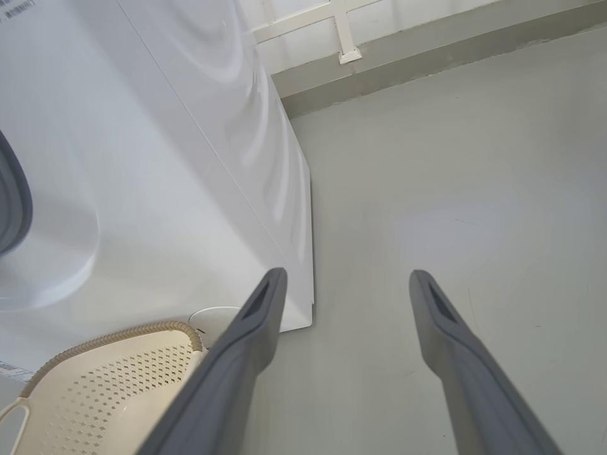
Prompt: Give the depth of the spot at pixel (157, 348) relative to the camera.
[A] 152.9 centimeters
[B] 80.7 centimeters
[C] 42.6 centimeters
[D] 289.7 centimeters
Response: [C] 42.6 centimeters

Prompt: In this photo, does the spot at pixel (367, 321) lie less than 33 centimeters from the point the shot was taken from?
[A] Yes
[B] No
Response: [B] No

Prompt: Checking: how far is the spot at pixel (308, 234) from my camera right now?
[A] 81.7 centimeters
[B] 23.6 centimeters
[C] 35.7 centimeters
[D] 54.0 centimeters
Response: [D] 54.0 centimeters

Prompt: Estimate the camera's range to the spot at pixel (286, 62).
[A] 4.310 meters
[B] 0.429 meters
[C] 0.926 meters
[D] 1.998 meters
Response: [C] 0.926 meters

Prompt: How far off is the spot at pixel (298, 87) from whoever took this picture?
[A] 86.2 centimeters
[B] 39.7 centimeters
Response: [A] 86.2 centimeters

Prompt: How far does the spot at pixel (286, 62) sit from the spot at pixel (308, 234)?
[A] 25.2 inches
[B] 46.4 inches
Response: [A] 25.2 inches

